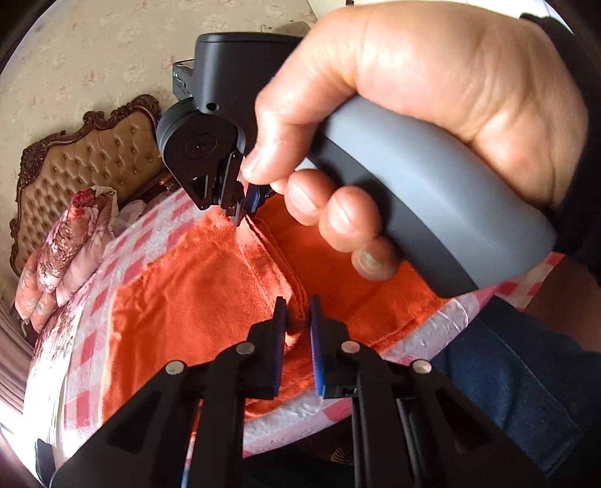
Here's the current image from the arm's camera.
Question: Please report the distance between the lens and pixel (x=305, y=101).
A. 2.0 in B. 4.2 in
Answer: A

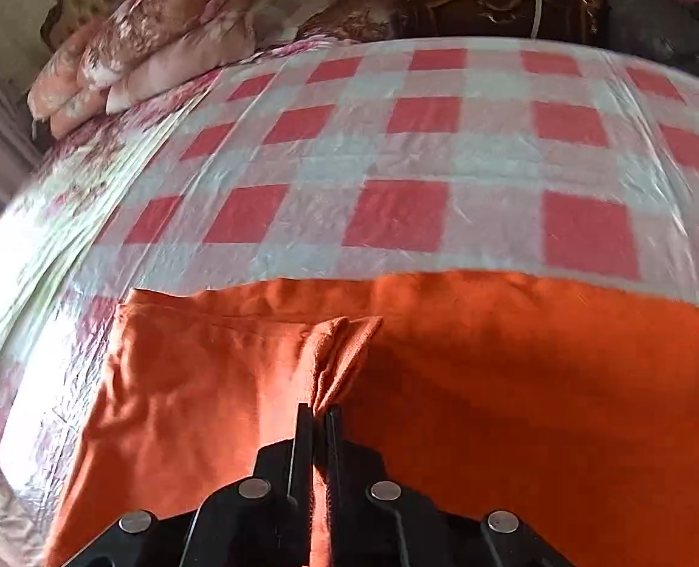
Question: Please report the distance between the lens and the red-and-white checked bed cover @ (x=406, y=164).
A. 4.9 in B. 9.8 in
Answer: B

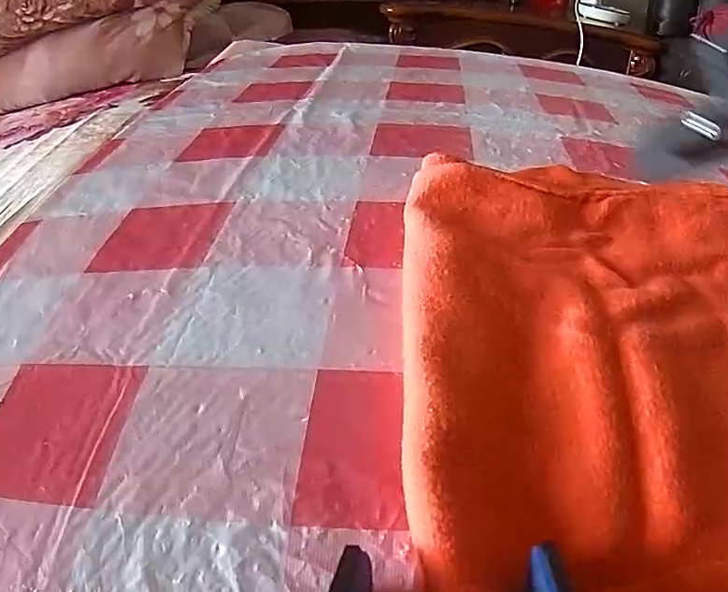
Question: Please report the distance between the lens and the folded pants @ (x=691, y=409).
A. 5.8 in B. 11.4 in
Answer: A

